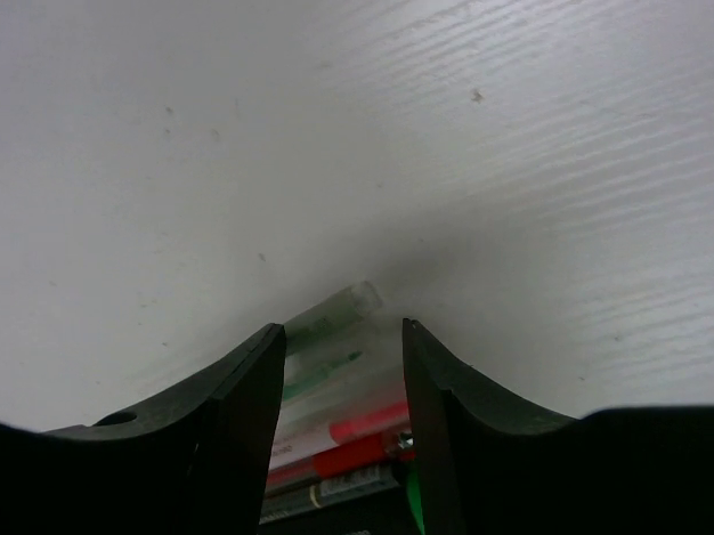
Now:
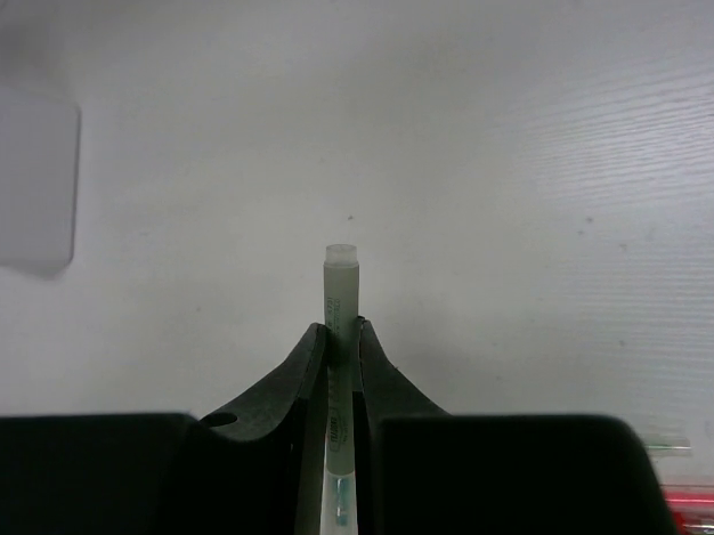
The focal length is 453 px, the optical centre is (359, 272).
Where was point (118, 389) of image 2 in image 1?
out of view
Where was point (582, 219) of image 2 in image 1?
[160, 115]
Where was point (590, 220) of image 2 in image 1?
[169, 113]
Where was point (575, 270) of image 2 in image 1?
[181, 185]
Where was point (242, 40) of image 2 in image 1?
out of view
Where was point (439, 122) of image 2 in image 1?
out of view
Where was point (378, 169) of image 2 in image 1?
out of view
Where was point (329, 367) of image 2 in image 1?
on the gripper
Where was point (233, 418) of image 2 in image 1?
on the gripper
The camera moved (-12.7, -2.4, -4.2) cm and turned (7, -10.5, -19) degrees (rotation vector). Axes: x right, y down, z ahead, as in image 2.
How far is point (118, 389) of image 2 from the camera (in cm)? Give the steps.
Same point in image 1: out of view, so can't triangulate
Depth by eye ≈ 38.5 cm
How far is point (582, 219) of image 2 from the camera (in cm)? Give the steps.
Same point in image 1: (160, 115)
Lens distortion: small
Without the rotation = (160, 115) rotated by (-7, 10.5, 19) degrees = (304, 142)
Disparity in x = 304 − 582 = -278 px
Pixels from centre = 304 − 359 = -55 px
Depth = (focal length × move right − pixels from centre × move ahead) / disparity = (453 × (-12.7) − (-55) × (-4.2)) / (-278) = (-5753.1 − 231) / (-278) = -5984.1 / (-278) = 21.5 cm
